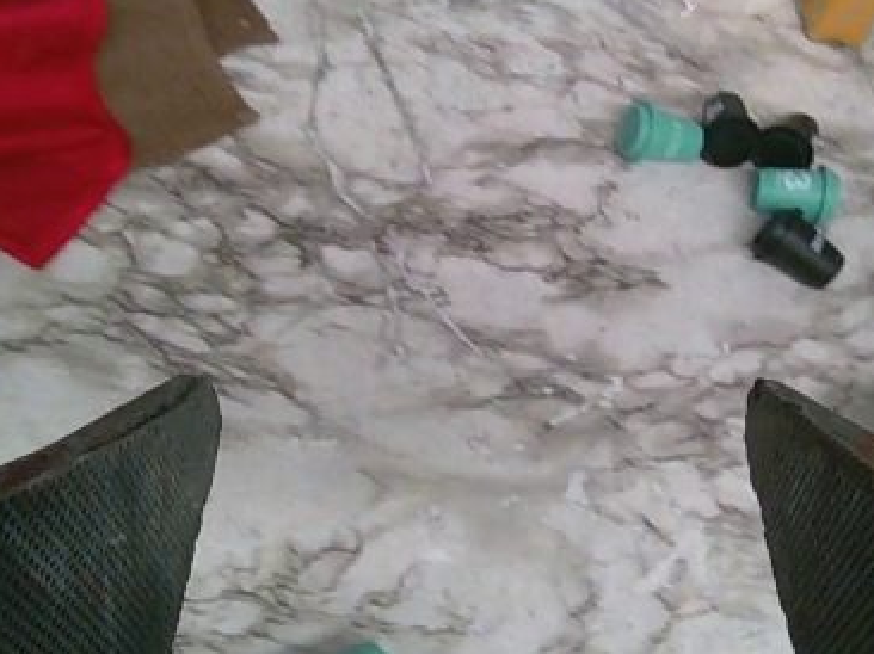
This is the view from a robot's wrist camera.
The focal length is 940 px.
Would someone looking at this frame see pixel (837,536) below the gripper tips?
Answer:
yes
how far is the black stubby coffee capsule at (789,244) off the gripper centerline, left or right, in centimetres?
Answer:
right by 16.9
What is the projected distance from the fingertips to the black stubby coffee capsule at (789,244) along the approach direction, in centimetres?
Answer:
25.7
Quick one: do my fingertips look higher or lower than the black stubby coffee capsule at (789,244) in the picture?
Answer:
lower
